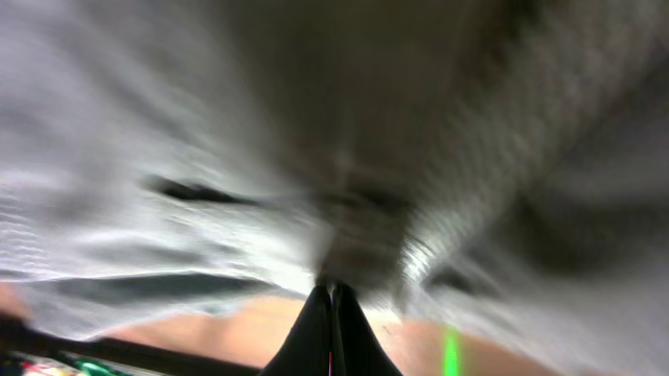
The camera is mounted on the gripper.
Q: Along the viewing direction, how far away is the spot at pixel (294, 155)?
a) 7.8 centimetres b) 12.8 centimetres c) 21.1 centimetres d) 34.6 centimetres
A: a) 7.8 centimetres
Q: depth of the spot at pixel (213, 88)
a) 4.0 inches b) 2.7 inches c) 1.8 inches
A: b) 2.7 inches
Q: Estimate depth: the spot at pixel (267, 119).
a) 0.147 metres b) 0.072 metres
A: b) 0.072 metres
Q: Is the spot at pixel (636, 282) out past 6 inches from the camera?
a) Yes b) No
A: b) No
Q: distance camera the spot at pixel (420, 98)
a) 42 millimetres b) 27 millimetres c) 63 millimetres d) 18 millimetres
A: c) 63 millimetres
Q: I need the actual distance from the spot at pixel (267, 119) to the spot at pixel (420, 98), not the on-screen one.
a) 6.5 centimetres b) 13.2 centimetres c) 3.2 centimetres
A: c) 3.2 centimetres
